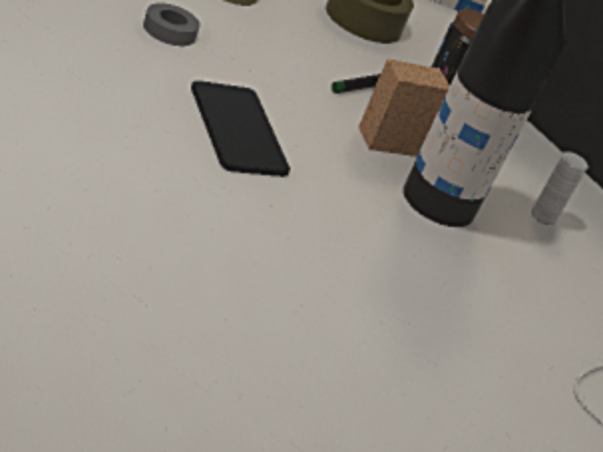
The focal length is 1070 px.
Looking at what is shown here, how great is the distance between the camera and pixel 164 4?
1309 millimetres

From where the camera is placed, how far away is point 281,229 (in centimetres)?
107.3

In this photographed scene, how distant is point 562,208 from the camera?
1.234 m

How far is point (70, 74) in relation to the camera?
3.827 ft

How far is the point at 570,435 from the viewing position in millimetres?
965
